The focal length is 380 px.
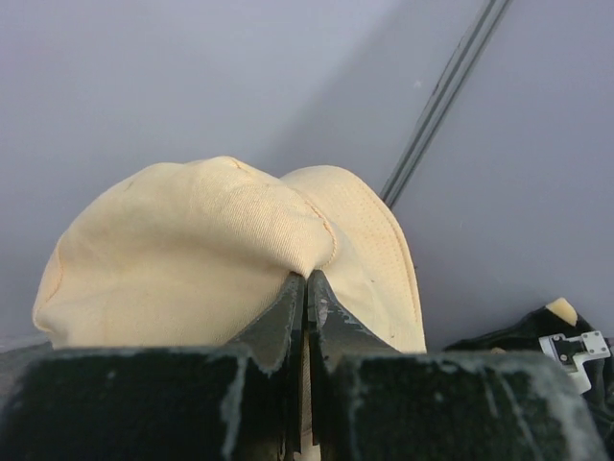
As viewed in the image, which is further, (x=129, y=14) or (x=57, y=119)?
(x=57, y=119)

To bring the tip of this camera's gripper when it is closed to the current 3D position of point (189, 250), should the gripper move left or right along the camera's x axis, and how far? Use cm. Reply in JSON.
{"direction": "left", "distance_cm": 5.0}

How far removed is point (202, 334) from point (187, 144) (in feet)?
1.218

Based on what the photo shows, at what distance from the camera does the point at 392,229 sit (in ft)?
0.605

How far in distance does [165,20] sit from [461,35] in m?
0.472

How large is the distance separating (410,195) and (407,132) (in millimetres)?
141

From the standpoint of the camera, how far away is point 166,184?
16.0 centimetres

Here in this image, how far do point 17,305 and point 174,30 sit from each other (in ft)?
1.373

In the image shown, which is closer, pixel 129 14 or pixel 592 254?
pixel 129 14

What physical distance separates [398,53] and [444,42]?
10.0 centimetres

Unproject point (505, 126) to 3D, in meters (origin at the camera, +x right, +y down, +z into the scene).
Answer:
(0.318, -0.171, 0.615)

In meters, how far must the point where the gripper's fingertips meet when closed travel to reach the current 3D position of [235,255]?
0.030

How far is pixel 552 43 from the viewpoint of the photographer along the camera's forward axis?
0.542 m

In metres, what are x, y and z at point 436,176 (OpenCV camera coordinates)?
(0.242, -0.105, 0.734)

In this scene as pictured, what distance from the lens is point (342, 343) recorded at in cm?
8.0

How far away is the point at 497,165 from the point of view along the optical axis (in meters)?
0.636

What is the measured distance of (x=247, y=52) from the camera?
428mm

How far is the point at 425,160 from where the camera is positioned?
29.46 inches

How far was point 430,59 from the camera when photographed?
1.983 feet

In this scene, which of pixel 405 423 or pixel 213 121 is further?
pixel 213 121

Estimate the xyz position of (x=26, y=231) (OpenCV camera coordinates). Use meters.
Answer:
(-0.338, 0.002, 0.437)

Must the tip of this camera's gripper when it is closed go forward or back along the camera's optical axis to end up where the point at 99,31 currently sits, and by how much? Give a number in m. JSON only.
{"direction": "forward", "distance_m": 0.191}

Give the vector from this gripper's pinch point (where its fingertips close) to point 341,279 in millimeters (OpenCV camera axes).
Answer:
(14, 2, 10)

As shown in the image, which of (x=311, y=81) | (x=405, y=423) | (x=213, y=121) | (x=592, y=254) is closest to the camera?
(x=405, y=423)

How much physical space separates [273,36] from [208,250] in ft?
1.186

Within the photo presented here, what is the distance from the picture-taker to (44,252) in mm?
465

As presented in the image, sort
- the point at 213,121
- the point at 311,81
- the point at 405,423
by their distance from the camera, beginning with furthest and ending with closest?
the point at 311,81 > the point at 213,121 > the point at 405,423
